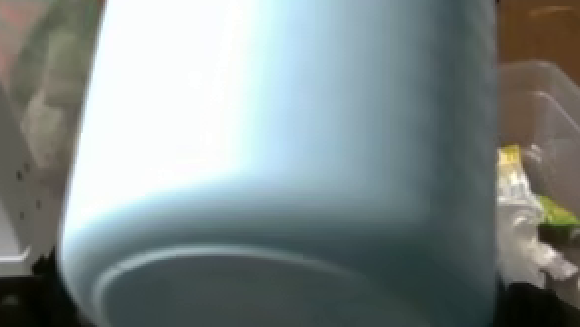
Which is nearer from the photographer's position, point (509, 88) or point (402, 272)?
point (402, 272)

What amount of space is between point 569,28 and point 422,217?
95.8 centimetres

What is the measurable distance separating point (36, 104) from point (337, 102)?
105.6 centimetres

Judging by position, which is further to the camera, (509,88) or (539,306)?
(509,88)

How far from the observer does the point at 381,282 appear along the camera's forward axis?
8.0cm

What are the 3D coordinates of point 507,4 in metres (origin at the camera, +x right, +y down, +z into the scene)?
(0.306, -0.230, 0.975)

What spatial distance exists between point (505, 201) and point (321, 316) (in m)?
0.551

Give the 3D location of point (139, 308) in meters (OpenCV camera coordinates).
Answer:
(-0.022, 0.021, 0.091)

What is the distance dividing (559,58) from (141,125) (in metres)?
0.892

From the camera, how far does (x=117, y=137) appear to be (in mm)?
85

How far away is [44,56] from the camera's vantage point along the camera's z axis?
987 millimetres

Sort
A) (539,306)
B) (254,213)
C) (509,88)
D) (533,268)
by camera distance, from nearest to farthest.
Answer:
(254,213)
(539,306)
(533,268)
(509,88)

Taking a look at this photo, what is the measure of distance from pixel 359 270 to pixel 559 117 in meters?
0.666

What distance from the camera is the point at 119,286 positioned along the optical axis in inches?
3.40

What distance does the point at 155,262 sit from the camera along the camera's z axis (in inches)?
3.21

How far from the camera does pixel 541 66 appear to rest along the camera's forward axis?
27.26 inches

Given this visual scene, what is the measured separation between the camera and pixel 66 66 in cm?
100.3

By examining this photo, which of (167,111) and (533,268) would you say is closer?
(167,111)

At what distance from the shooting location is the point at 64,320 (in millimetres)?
478

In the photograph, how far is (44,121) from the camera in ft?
3.421

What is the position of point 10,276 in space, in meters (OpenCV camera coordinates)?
(-0.193, 0.079, 0.426)

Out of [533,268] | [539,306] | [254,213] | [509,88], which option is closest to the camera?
[254,213]

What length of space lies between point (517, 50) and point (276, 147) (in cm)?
90.7
